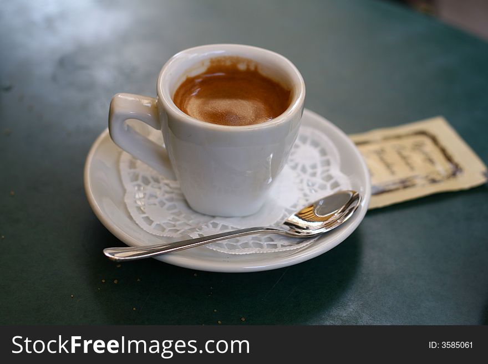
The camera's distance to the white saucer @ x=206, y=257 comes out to 26.8 cm.
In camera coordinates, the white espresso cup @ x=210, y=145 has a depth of 26.7 cm.
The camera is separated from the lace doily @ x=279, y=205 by 30.7 cm.
